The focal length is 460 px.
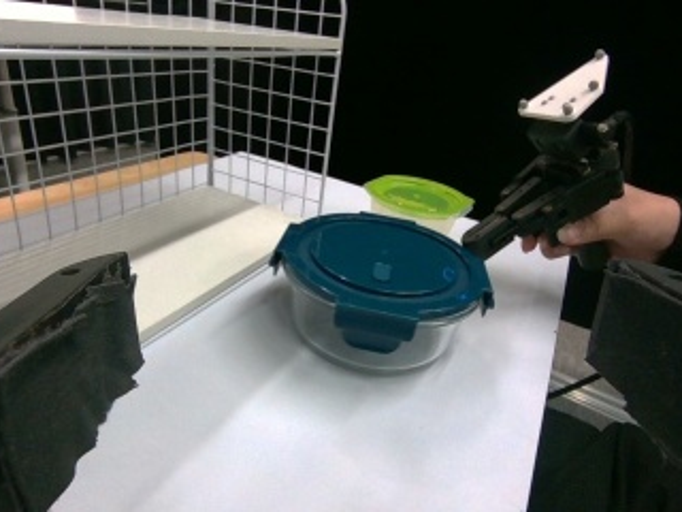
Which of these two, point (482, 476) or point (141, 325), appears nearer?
point (482, 476)

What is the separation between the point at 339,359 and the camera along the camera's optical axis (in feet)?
1.066

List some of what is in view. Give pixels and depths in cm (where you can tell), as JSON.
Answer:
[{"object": "yellow-green lid", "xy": [418, 199], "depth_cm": 48.6}, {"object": "dark blue clip lid", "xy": [378, 265], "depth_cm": 32.0}, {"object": "white wire shelf rack", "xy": [82, 118]}]

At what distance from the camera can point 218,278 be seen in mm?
378

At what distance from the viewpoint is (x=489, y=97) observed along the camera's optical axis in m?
1.122

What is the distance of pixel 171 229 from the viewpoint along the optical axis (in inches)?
17.27

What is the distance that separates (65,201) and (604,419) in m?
1.319

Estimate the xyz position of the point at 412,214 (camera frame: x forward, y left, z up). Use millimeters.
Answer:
(456, -69, 41)

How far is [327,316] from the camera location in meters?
0.307

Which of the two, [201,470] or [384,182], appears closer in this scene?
[201,470]

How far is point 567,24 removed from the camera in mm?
1013

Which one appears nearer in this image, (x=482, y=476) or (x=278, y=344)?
(x=482, y=476)

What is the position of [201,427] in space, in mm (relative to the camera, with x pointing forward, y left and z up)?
(261, 80, -99)

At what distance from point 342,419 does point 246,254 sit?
0.626ft

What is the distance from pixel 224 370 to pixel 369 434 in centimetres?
10.4

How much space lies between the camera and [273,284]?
1.335ft

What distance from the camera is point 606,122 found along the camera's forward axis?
1.102ft

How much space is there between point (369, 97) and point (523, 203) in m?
0.961
